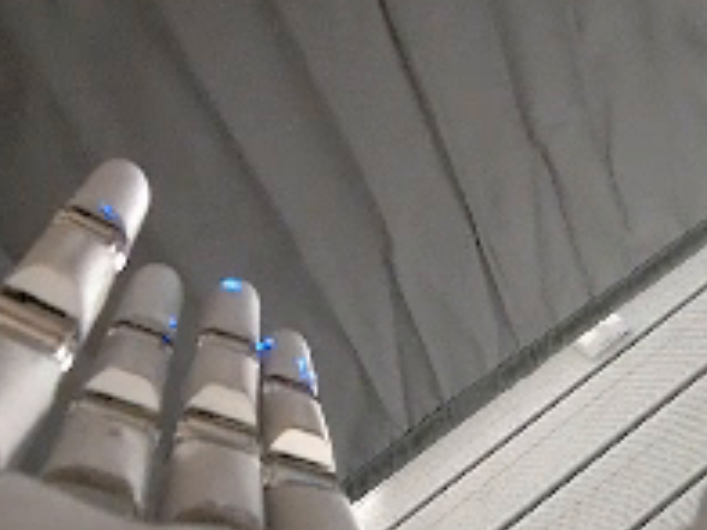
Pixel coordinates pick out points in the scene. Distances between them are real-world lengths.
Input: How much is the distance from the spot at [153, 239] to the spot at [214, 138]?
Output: 9.5 cm
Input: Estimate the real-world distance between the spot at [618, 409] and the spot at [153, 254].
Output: 134.2 cm
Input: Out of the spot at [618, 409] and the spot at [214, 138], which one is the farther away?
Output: The spot at [618, 409]
